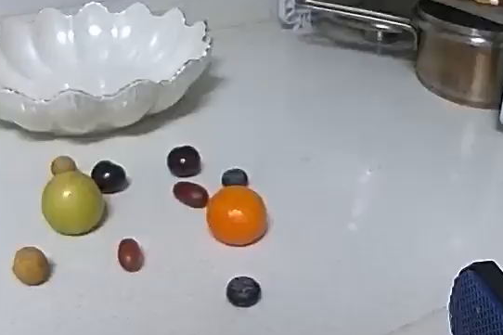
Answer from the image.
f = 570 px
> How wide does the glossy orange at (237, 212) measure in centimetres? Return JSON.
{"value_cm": 4.4}
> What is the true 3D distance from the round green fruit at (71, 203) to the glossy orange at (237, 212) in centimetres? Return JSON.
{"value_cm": 12.2}
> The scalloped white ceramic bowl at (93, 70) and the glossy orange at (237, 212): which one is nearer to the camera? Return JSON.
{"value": "glossy orange"}
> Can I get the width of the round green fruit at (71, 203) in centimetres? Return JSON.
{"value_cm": 4.9}
